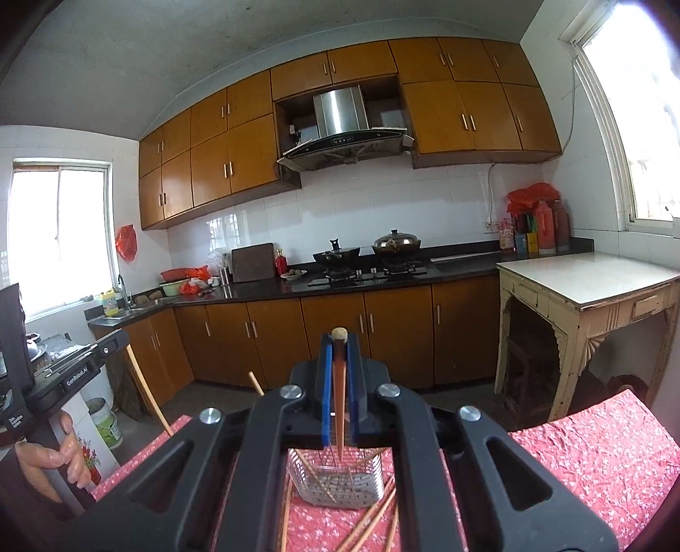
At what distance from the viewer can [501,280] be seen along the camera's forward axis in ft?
3.92

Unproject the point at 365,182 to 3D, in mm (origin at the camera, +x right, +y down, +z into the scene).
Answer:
(196, -709, 1868)

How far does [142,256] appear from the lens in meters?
2.02

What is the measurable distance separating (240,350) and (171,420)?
75.7 centimetres

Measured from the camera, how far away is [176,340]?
5.790 feet

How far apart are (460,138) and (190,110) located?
7.118 feet

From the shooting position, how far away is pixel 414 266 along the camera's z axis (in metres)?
1.67

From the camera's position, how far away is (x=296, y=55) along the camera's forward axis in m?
1.43

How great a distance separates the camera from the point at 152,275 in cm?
214.0

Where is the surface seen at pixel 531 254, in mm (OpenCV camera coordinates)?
(1291, -152, 1404)

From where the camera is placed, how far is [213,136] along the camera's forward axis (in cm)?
166.3

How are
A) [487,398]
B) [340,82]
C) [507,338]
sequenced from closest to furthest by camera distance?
1. [507,338]
2. [487,398]
3. [340,82]

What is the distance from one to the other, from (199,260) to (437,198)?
7.263 ft

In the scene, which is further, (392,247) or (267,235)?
(267,235)

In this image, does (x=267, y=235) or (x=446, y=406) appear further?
(x=267, y=235)

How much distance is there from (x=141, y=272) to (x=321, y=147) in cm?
202.3

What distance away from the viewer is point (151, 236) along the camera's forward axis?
2146 millimetres

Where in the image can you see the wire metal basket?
(335,484)
